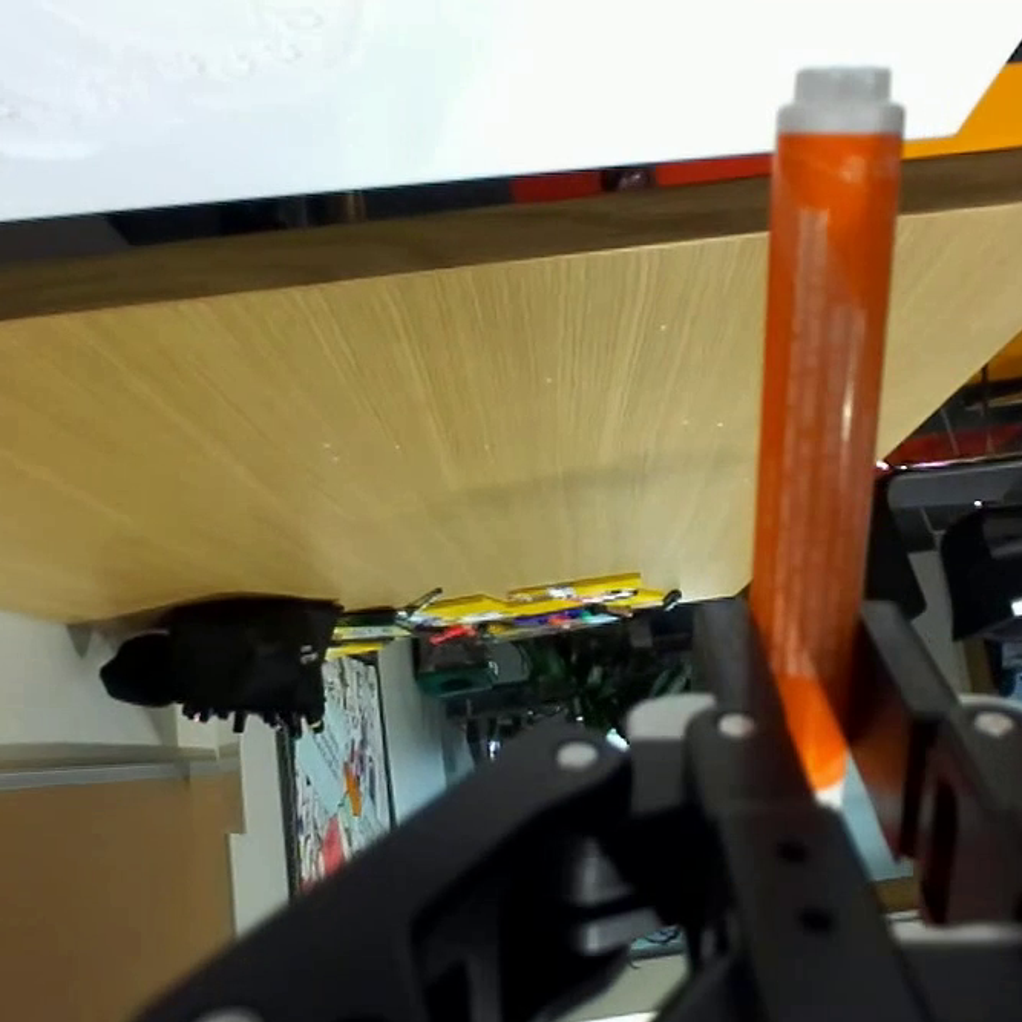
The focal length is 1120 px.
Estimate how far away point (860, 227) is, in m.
0.134
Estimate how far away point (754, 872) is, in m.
0.095
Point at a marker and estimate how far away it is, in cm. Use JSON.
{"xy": [829, 370], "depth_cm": 14.1}
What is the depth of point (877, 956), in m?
0.085
